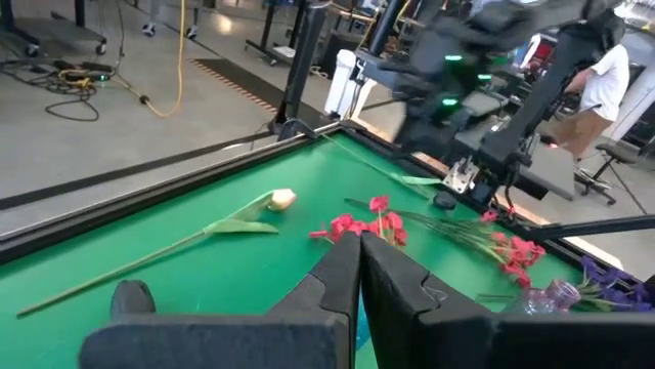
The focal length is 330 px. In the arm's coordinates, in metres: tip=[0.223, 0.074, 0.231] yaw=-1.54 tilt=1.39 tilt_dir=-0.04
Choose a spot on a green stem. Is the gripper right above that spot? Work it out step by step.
Green stem: pixel (187, 240)
Spot straight below the gripper: below the picture
Gap right in the picture ≈ -0.109 m
Gap up in the picture ≈ 0.226 m
Picture right, in the arm's axes = (cos(yaw), sin(yaw)) = (cos(-1.54), sin(-1.54)) = (0.031, -1.000)
Picture up, in the arm's axes = (-sin(yaw), cos(yaw)) = (1.000, 0.031)
Move = gap right · picture right + gap up · picture up = -0.109 · (0.031, -1.000) + 0.226 · (1.000, 0.031) = (0.223, 0.116) m
Goal = tip + move = (0.223, 0.074) + (0.223, 0.116) = (0.446, 0.190) m
Length of the move = √(0.223² + 0.116²) = 0.251 m
Lined up (within 0.02 m)? 0.251 ≥ 0.02, so no
